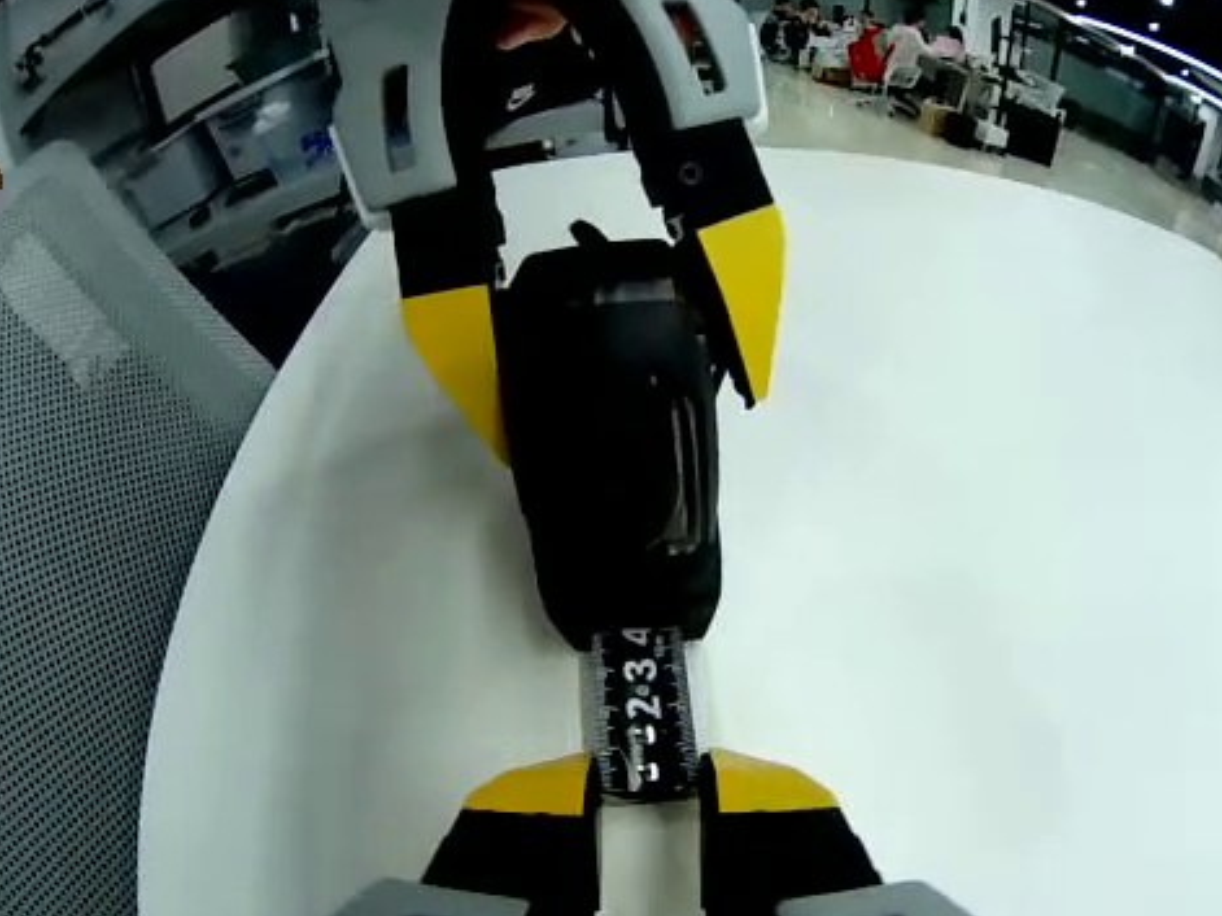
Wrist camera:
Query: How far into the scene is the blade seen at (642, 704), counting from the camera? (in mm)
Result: About 123mm
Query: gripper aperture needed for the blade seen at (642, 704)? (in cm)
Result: About 2.1cm
